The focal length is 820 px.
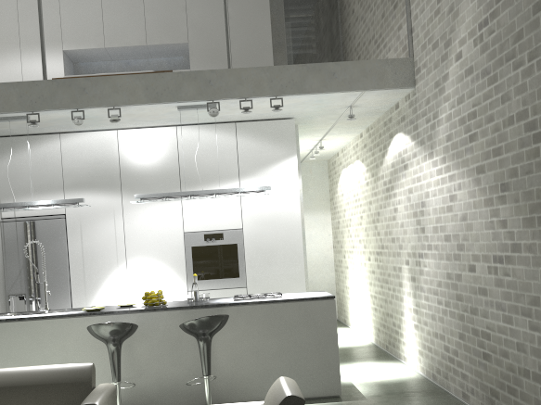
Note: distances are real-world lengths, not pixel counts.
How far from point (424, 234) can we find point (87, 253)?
3.94 metres

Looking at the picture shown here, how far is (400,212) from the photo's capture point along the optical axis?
9454mm

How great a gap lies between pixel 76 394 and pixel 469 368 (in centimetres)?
332

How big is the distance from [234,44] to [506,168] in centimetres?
681

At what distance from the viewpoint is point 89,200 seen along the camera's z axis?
381 inches

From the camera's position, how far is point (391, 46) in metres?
9.48

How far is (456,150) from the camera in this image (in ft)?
23.3

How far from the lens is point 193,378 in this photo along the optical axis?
776 centimetres

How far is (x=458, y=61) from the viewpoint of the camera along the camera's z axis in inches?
272

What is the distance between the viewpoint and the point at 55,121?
896 cm

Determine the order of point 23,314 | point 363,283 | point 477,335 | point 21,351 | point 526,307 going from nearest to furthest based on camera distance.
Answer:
point 526,307 → point 477,335 → point 21,351 → point 23,314 → point 363,283

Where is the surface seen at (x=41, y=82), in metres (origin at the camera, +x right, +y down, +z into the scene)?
(-2.28, -1.20, 8.23)

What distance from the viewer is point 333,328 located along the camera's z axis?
25.8ft

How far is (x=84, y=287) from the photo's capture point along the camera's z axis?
31.6ft

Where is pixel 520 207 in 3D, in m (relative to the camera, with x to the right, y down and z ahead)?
(1.70, 0.04, 5.65)

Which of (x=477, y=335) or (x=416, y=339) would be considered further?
(x=416, y=339)

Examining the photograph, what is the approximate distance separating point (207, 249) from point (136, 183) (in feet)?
3.76

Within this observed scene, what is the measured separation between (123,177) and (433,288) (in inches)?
153

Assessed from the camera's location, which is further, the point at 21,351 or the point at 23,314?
the point at 23,314

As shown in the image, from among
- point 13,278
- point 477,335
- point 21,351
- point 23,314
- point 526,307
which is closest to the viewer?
point 526,307

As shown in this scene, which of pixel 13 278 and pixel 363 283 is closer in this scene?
pixel 13 278

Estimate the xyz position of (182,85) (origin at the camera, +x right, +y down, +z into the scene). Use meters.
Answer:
(-0.88, -1.16, 8.30)

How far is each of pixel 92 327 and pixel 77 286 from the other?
256 centimetres
